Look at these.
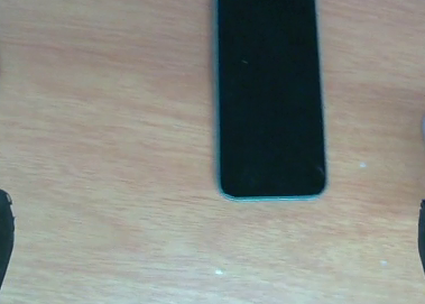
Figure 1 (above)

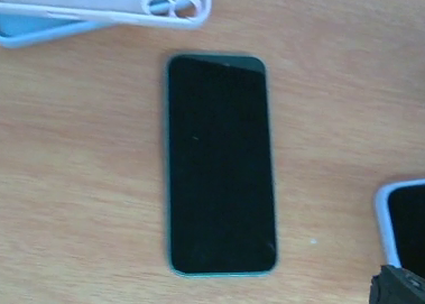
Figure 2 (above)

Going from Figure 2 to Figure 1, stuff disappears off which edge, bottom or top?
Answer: top
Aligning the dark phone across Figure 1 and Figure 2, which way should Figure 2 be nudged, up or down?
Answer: up
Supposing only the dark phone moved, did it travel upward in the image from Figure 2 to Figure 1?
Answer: yes
